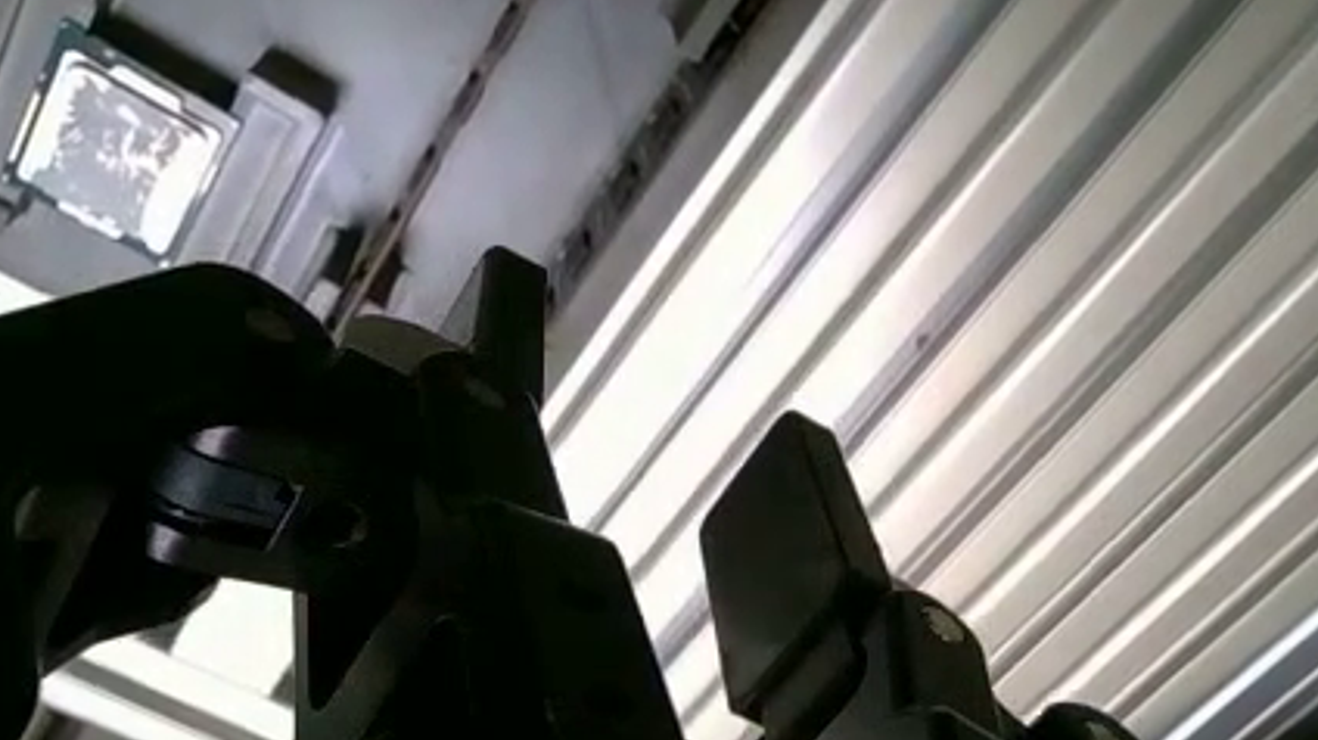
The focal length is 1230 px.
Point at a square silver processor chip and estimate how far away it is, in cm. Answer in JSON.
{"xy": [119, 147], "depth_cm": 24.4}
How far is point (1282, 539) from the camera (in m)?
0.31
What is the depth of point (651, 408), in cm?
29.4
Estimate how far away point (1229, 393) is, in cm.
29.0
